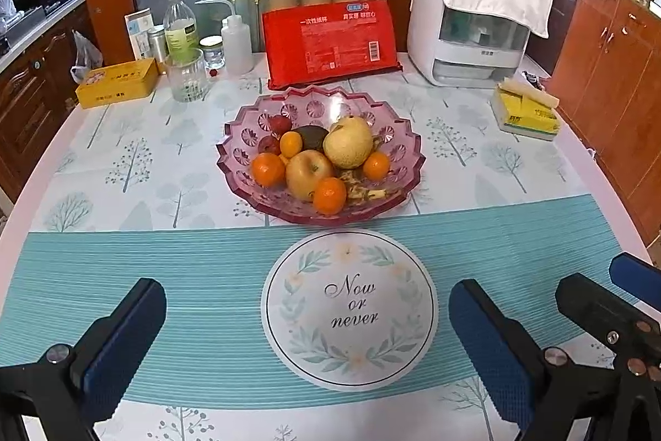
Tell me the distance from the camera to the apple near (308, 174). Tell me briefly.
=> Roughly 16.9 inches from the viewpoint.
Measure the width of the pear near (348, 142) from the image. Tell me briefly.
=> 2.8 inches, roughly.
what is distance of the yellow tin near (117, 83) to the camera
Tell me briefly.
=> 24.8 inches.
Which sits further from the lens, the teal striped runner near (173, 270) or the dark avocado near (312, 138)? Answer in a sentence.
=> The dark avocado is farther.
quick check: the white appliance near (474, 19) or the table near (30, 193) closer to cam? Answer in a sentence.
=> I'd say the table.
